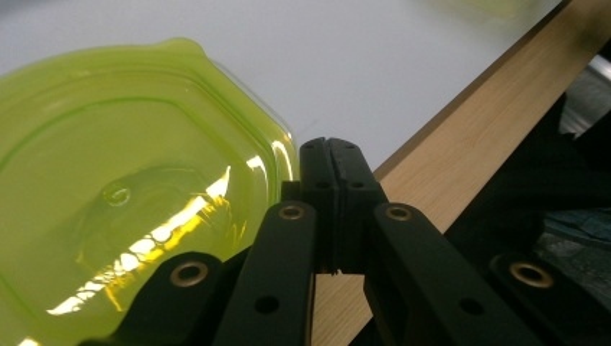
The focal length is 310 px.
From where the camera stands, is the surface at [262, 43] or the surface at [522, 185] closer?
The surface at [262, 43]
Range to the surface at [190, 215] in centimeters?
About 14.5 cm
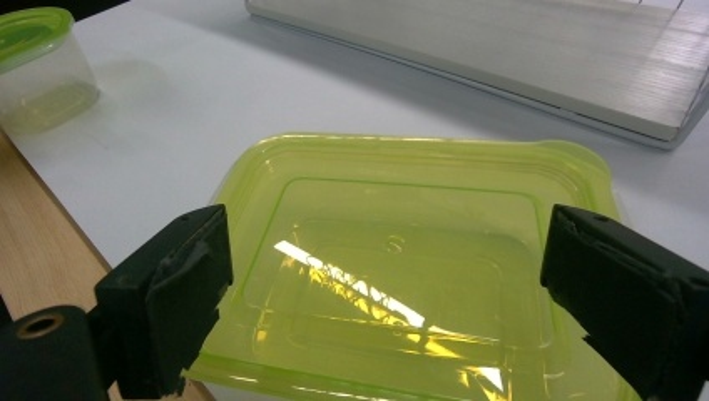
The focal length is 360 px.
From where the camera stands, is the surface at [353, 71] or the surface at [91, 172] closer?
The surface at [91, 172]
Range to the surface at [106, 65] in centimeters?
About 35.8 cm
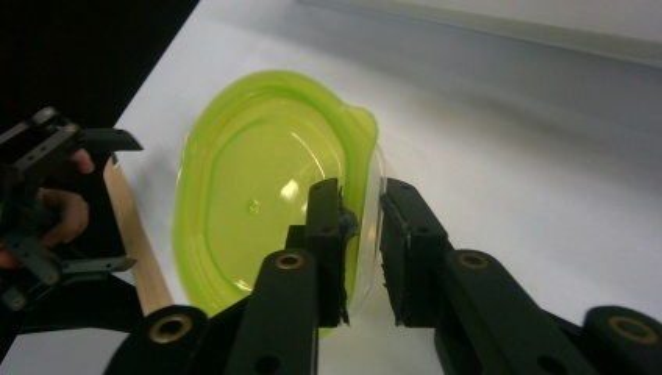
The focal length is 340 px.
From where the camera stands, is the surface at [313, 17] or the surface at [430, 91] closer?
The surface at [430, 91]
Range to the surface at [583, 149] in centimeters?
About 13.3 cm
